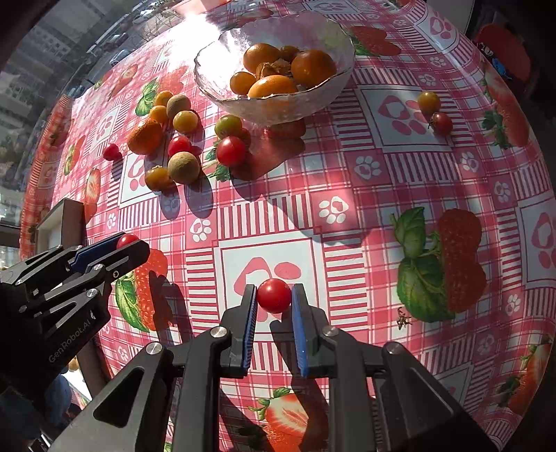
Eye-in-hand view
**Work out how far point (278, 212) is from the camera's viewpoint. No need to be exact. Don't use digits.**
Six inches.

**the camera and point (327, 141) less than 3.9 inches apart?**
Nope.

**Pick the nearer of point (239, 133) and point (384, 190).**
Point (384, 190).

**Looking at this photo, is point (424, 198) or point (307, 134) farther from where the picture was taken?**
Point (307, 134).

